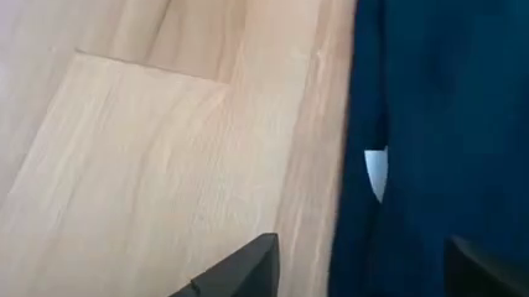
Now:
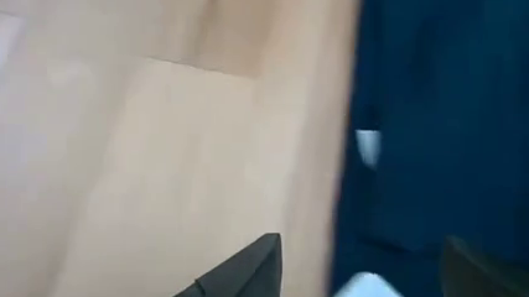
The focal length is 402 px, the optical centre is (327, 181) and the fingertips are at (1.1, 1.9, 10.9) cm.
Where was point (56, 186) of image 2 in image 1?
out of view
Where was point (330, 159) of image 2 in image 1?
[325, 188]
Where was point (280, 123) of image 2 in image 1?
[258, 141]
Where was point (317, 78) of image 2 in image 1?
[307, 84]
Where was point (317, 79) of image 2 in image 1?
[307, 86]
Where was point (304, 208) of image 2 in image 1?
[290, 259]
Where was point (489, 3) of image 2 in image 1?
out of view
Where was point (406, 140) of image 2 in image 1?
[421, 161]
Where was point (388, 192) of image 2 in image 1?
[398, 228]
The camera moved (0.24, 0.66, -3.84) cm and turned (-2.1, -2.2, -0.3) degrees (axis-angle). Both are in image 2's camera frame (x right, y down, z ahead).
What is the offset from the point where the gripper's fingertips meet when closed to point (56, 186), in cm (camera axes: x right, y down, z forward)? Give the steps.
Match in image 1: out of view, so can't triangulate
Depth by eye ≈ 13.7 cm
Right of the camera = (x − centre x) × depth ÷ focal length = (56 − 327) × 13.7 ÷ 402 = -9.2 cm
Down from the camera = (y − centre y) × depth ÷ focal length = (186 − 181) × 13.7 ÷ 402 = 0.2 cm
Offset = (right, down, depth) − fingertips = (-9.2, 0.2, 13.7) − (1.1, 1.9, 10.9) = (-10.3, -1.7, 2.8) cm
Would the fingertips close on that exact spot? no
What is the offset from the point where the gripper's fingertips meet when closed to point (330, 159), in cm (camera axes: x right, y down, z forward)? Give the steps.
Match in image 1: (325, 188)
Lens distortion: small
With the camera's turn undone = (325, 188) rotated by (2.1, 2.2, 0.3) degrees = (340, 173)
Disparity in y = 173 − 159 = 14 px
Pixels from centre = 173 − 181 = -8 px
Depth = (focal length × move down − pixels from centre × move ahead) ÷ disparity = (402 × 0.66 − (-8) × (-3.84)) ÷ 14 = (265.32 − 30.72) ÷ 14 = 234.6 ÷ 14 = 16.8 cm
Right of the camera = (x − centre x) × depth ÷ focal length = (330 − 327) × 16.8 ÷ 402 = 0.1 cm
Down from the camera = (y − centre y) × depth ÷ focal length = (159 − 181) × 16.8 ÷ 402 = -0.9 cm
Offset = (right, down, depth) − fingertips = (0.1, -0.9, 16.8) − (1.1, 1.9, 10.9) = (-1.0, -2.8, 5.9) cm
Would the fingertips close on that exact spot? no
